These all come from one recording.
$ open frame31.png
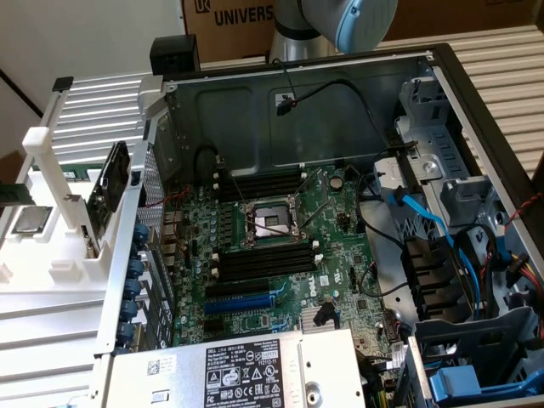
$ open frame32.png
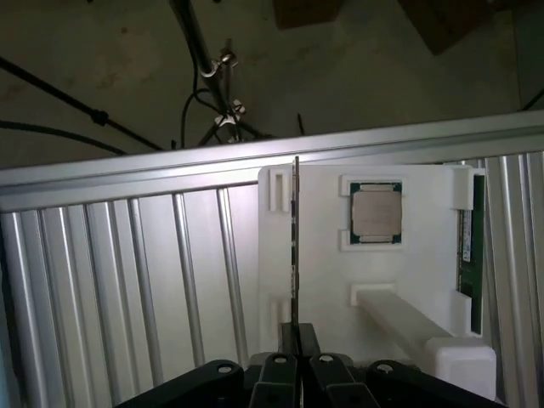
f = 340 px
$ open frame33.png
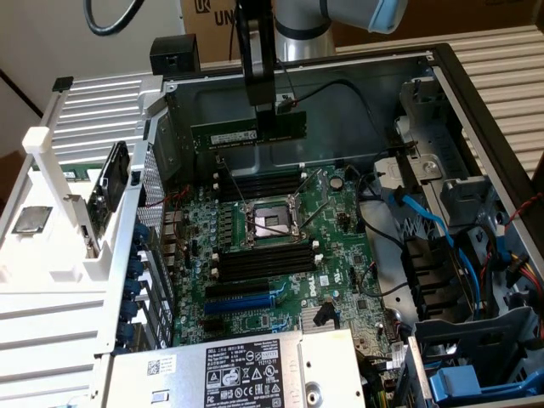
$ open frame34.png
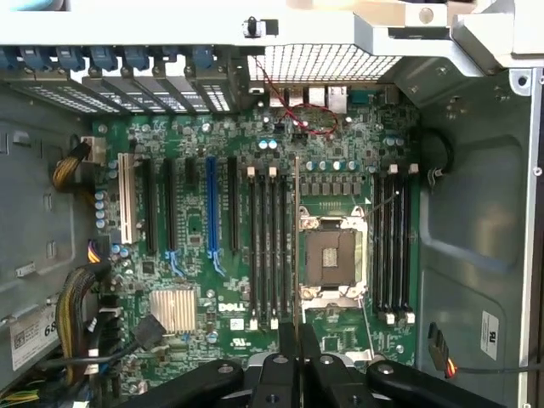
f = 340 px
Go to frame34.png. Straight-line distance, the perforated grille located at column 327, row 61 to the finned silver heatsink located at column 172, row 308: 26.6 cm.
